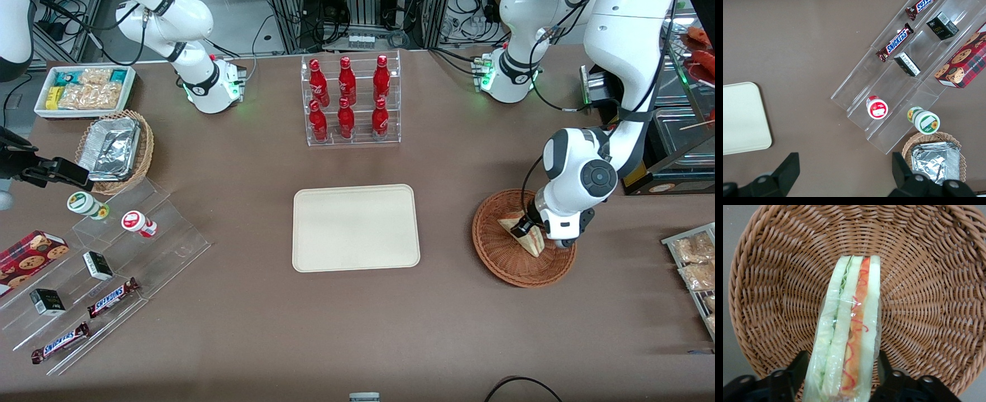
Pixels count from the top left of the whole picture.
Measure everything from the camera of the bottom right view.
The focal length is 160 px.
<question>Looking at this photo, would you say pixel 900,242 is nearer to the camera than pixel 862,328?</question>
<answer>nope</answer>
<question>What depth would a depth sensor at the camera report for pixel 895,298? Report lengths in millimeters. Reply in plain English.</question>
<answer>203 millimeters from the camera.</answer>
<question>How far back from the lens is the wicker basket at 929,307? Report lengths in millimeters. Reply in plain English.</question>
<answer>Depth: 201 millimeters.</answer>
